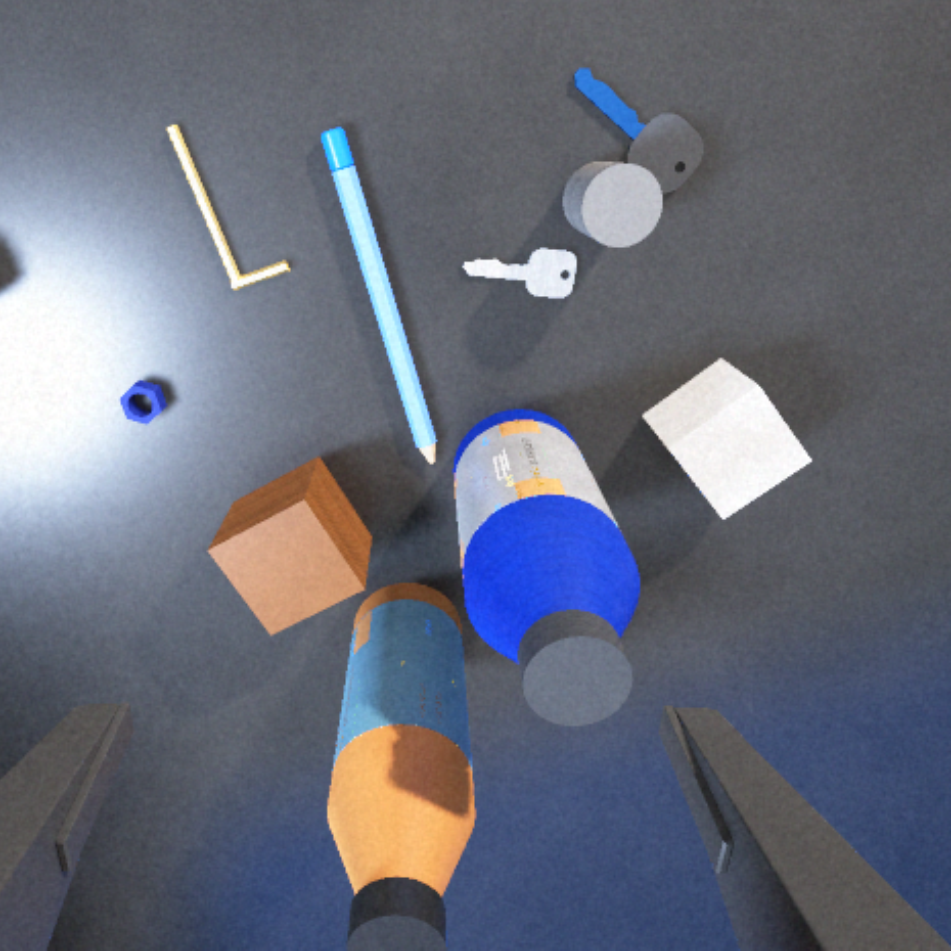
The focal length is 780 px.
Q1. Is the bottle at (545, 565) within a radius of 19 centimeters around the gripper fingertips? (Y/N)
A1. Y

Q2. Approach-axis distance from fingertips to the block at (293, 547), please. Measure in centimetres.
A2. around 18.5 centimeters

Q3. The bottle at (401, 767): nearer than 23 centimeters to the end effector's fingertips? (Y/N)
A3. Y

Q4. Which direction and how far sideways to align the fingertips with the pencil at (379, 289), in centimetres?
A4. left: 0.9 centimeters

